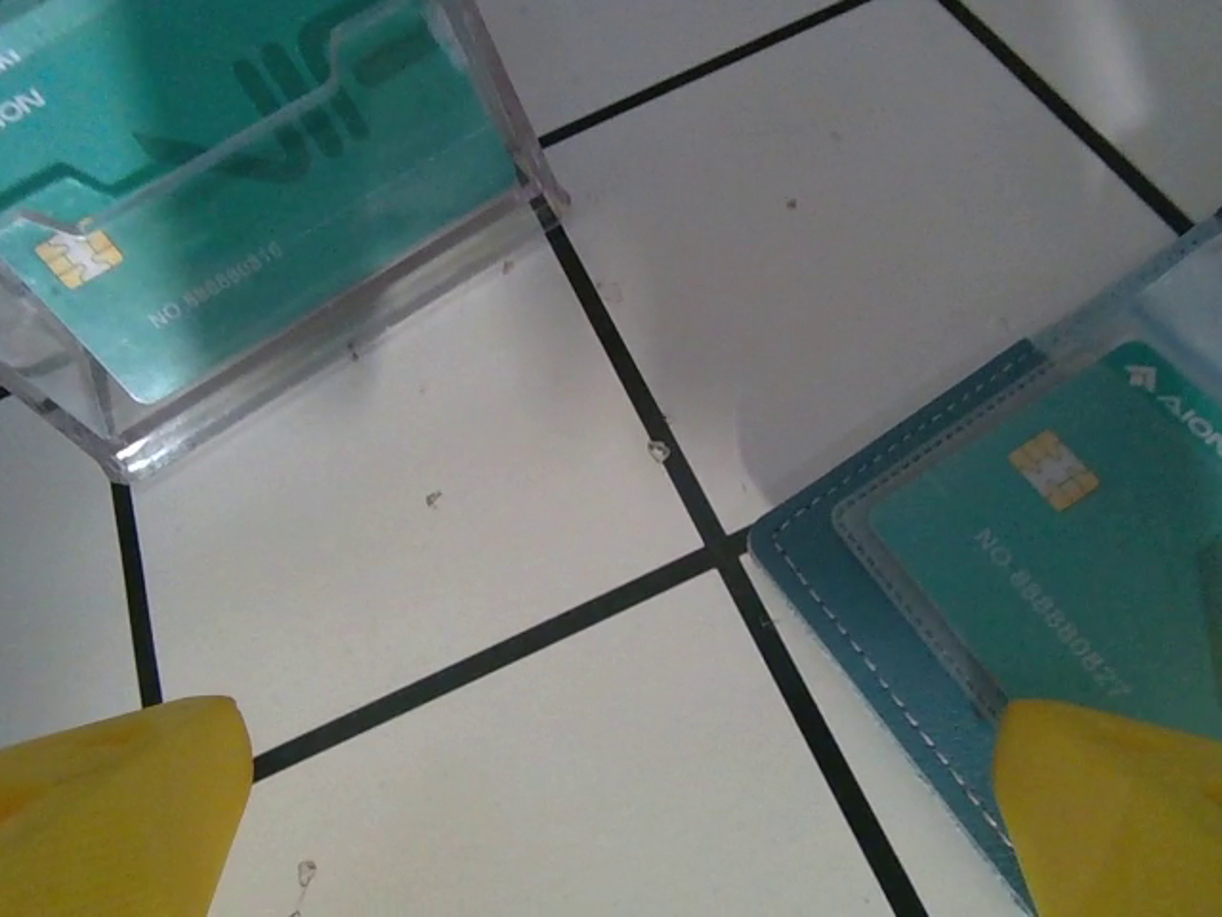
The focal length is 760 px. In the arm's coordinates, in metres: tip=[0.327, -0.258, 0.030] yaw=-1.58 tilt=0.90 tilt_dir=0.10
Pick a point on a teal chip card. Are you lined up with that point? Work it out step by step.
Teal chip card: pixel (210, 136)
Going straight down, the gripper lands at: (637, 751)
Gap right in the picture ≈ -0.069 m
Gap up in the picture ≈ 0.097 m
Picture right, in the arm's axes = (cos(yaw), sin(yaw)) = (cos(-1.58), sin(-1.58)) = (-0.009, -1.000)
Picture up, in the arm's axes = (-sin(yaw), cos(yaw)) = (1.000, -0.009)
Move = gap right × picture right + gap up × picture up = -0.069 × (-0.009, -1.000) + 0.097 × (1.000, -0.009) = (0.098, 0.068) m
Goal = tip + move = (0.327, -0.258) + (0.098, 0.068) = (0.425, -0.190) m
Distance to move = √(0.098² + 0.068²) = 0.119 m
Lined up (within 0.02 m)? 0.119 ≥ 0.02, so no
